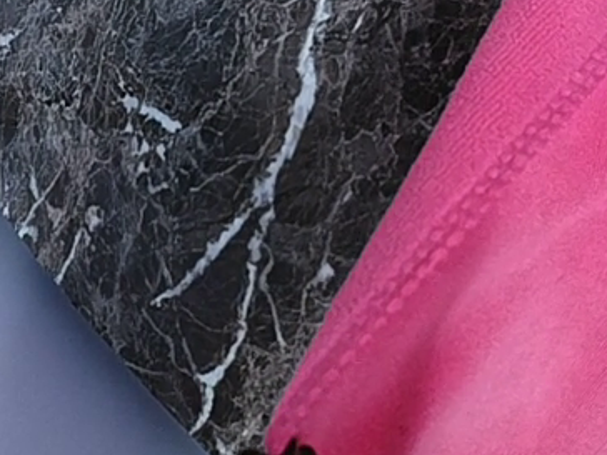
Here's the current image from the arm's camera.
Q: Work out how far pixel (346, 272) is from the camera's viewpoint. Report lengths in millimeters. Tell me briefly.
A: The depth is 216 millimetres.
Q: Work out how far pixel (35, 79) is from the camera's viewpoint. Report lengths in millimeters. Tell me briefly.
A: The depth is 290 millimetres.
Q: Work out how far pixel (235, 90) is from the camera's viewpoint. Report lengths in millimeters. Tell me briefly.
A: The depth is 224 millimetres.
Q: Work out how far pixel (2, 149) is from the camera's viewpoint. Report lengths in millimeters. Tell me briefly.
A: The depth is 322 millimetres.
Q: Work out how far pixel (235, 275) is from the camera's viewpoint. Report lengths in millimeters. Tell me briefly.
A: The depth is 244 millimetres.
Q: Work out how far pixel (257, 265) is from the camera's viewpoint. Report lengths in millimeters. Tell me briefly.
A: The depth is 237 millimetres.
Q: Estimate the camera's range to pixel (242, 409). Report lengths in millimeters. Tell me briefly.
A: 259 millimetres, roughly.
